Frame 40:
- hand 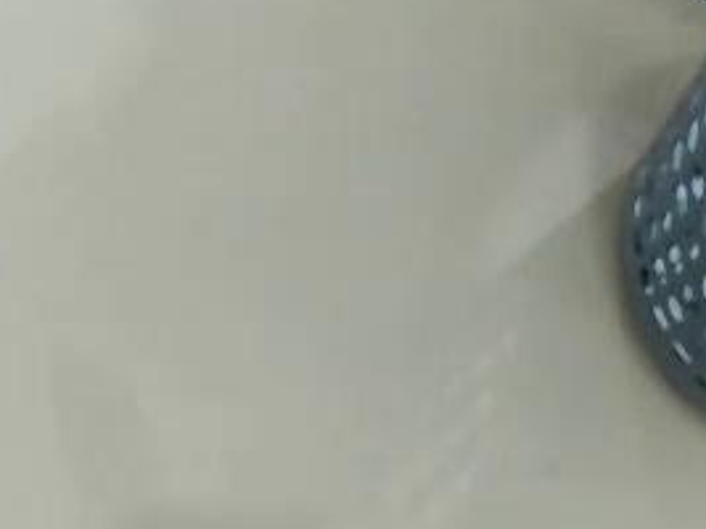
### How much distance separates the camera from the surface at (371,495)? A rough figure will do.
0.45 m or so.

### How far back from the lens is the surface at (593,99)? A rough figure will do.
Roughly 0.54 m from the viewpoint.

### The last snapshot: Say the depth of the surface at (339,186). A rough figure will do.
I'd estimate 0.50 m.

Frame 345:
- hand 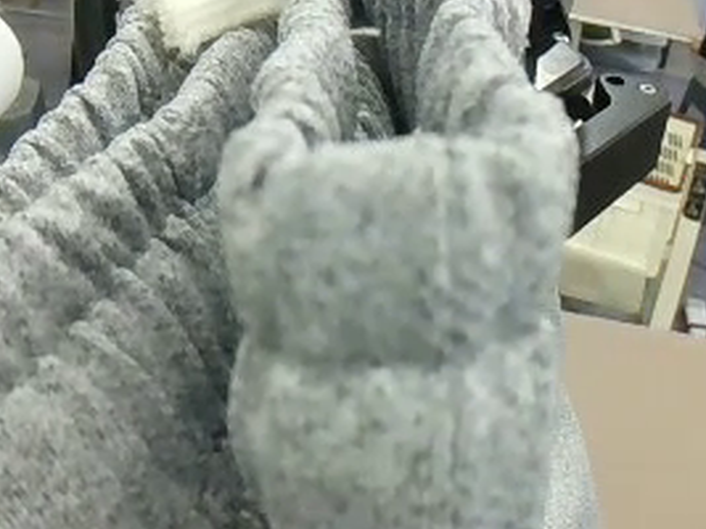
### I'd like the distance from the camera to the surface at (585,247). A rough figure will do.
The camera is 1.86 m from the surface at (585,247).

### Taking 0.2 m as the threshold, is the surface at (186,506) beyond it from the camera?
no

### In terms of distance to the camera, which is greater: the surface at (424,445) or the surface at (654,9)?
The surface at (654,9), by depth.

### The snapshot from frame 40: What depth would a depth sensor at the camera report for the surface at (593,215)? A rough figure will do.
0.51 m from the camera.

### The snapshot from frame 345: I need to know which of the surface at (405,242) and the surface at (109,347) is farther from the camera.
The more distant is the surface at (109,347).

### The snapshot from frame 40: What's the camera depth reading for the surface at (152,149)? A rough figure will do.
I'd estimate 0.49 m.

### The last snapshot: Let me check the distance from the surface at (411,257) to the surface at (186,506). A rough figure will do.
They're about 0.03 m apart.

